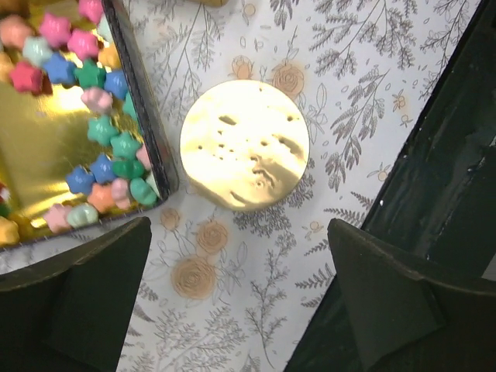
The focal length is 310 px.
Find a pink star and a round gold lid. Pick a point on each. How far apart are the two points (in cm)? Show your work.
Pink star: pixel (56, 27), depth ≈ 22.4 cm
Round gold lid: pixel (245, 139), depth ≈ 19.0 cm
Difference across the image ≈ 16.7 cm
Depth difference = 22.4 - 19.0 = 3.4 cm
Distance = sqrt(difference across the image^2 + depth difference^2) = sqrt(16.7^2 + 3.4^2) = 17.0 cm
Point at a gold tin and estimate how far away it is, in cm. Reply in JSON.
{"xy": [43, 141], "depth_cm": 24.9}
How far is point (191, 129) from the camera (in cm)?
18.9
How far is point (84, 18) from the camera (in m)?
0.232
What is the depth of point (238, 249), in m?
0.267
